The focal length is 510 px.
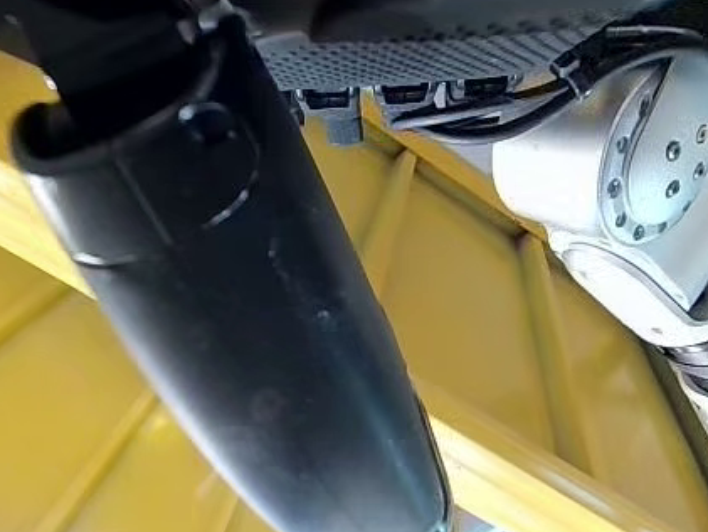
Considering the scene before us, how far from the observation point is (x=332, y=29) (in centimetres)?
5.8

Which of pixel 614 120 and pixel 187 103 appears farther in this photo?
pixel 614 120

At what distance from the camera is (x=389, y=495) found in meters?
0.07

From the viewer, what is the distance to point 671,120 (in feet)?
0.59

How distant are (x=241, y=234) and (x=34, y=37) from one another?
0.087 feet

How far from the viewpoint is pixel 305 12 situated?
0.06 meters

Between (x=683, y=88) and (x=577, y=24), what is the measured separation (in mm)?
152

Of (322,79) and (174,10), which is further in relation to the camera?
(322,79)

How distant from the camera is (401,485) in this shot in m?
0.07

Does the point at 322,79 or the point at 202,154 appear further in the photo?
the point at 322,79

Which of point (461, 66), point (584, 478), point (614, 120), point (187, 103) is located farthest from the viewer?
point (584, 478)

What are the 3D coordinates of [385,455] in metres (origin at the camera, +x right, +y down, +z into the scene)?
(0.004, 0.025, 0.069)

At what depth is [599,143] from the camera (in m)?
0.17

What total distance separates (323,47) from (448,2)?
0.053ft

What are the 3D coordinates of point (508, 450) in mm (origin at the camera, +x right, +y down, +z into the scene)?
(80, 94, 263)

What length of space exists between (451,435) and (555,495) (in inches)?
2.62

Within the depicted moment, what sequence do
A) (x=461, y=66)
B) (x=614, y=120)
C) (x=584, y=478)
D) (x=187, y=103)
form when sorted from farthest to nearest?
(x=584, y=478) → (x=614, y=120) → (x=461, y=66) → (x=187, y=103)

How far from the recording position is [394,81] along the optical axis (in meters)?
0.08

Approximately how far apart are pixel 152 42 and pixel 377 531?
6.9cm

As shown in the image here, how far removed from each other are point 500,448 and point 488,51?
0.24 metres

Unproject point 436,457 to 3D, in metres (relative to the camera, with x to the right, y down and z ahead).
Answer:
(0.013, 0.030, 0.080)

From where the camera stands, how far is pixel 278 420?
0.06m

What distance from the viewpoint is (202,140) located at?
0.05 metres
